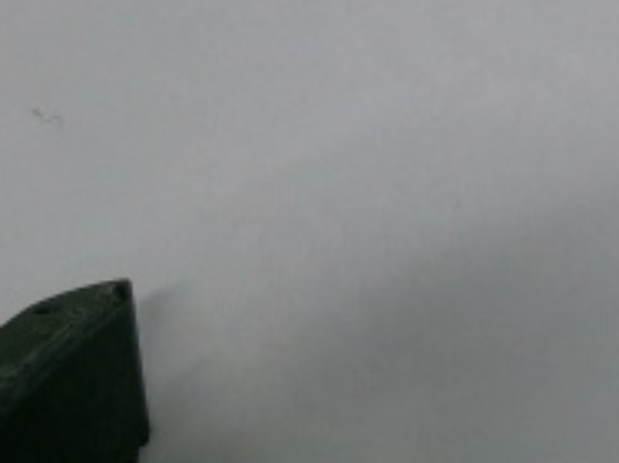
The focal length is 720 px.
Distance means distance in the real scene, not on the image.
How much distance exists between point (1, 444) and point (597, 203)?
0.091m

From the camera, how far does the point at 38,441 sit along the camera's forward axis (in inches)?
2.78

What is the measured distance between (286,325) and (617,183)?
0.194 feet

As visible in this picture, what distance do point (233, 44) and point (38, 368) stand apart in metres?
0.084

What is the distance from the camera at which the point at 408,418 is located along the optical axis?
0.102 m

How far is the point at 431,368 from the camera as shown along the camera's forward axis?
0.105m

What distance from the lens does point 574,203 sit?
114mm

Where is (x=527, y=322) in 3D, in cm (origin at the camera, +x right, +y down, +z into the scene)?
(3.3, 1.4, 10.6)

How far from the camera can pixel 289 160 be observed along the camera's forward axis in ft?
0.414

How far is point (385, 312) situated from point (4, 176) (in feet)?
0.232

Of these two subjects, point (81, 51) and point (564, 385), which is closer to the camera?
point (564, 385)

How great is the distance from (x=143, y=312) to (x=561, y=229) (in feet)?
0.221

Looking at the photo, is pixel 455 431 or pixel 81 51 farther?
pixel 81 51

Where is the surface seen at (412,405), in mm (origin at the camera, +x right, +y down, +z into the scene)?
(15, 25, 103)

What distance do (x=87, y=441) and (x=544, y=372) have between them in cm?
6.2

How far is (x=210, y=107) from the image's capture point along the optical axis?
0.134 m

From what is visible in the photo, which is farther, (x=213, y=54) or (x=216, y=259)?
(x=213, y=54)

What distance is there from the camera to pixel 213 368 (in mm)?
111

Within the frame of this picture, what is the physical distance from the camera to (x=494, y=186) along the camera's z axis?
11.8 cm

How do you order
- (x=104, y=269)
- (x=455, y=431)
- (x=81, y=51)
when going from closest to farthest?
1. (x=455, y=431)
2. (x=104, y=269)
3. (x=81, y=51)

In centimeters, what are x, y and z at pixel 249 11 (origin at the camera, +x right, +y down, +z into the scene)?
(-1.1, -4.2, 14.4)

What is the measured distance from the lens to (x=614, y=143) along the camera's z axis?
0.118 meters

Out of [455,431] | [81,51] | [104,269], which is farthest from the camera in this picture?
[81,51]
